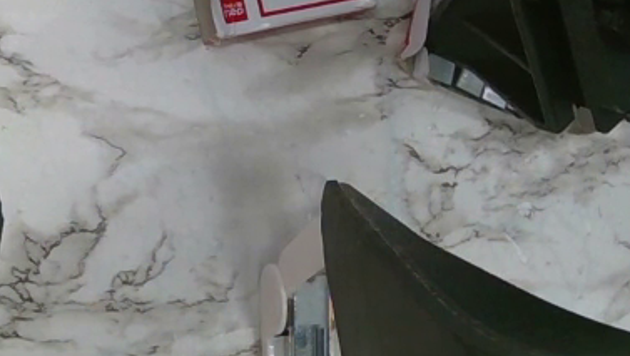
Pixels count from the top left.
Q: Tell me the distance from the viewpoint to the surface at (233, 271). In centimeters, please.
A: 28.6 cm
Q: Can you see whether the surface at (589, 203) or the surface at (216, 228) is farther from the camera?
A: the surface at (589, 203)
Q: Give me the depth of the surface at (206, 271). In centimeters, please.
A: 28.2 cm
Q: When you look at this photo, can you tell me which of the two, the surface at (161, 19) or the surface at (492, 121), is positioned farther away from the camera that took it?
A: the surface at (492, 121)
